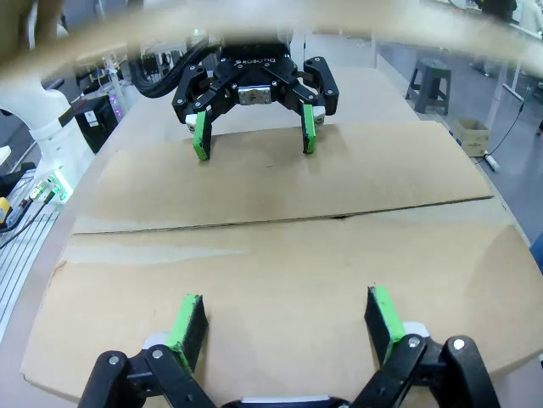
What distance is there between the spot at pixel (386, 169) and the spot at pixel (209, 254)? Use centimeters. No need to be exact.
15 cm

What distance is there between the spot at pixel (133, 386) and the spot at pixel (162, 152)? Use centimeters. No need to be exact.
23 cm

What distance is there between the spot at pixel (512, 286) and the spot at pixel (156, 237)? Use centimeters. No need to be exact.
24 cm

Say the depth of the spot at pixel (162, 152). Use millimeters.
279 mm

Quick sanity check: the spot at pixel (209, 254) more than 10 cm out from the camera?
yes

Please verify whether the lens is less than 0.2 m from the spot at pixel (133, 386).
yes

